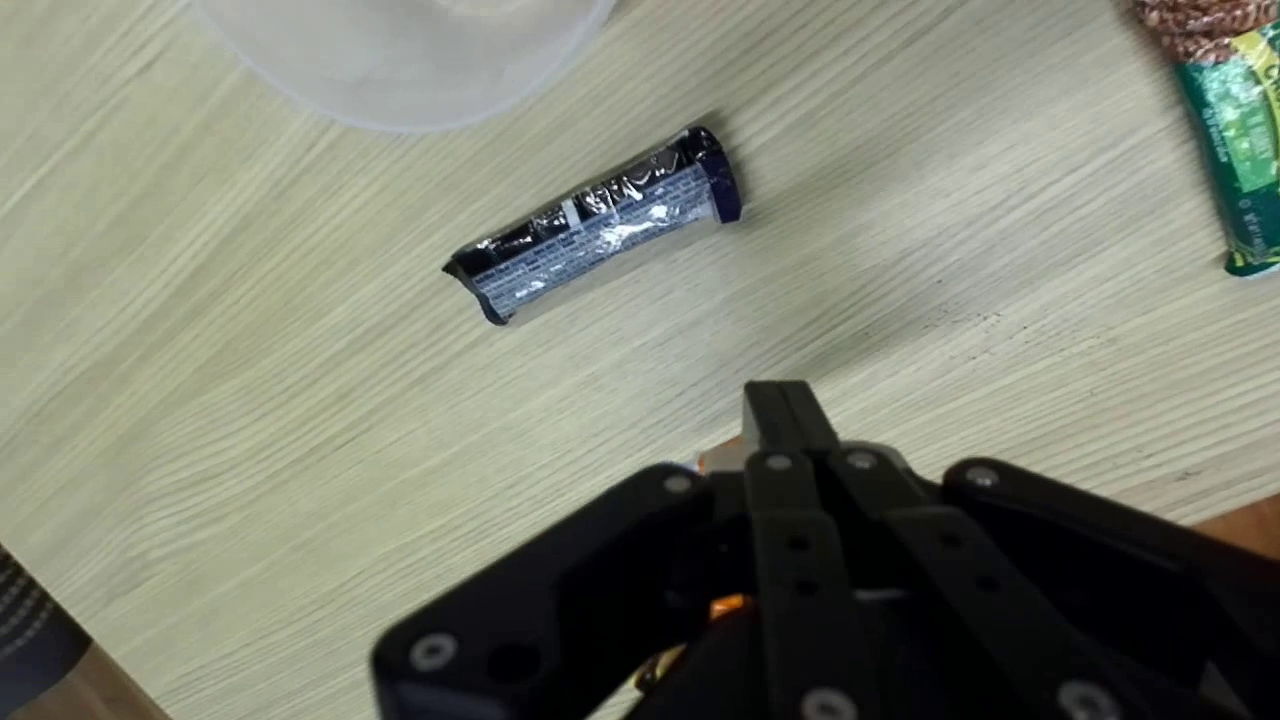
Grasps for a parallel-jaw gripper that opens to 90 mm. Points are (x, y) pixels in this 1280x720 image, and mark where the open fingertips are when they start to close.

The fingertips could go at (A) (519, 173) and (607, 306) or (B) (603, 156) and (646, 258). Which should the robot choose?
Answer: B

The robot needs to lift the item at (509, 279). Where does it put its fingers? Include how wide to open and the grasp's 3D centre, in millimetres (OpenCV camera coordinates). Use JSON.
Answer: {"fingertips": [[559, 178], [611, 279]], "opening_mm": 57, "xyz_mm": [-31, -62, 372]}

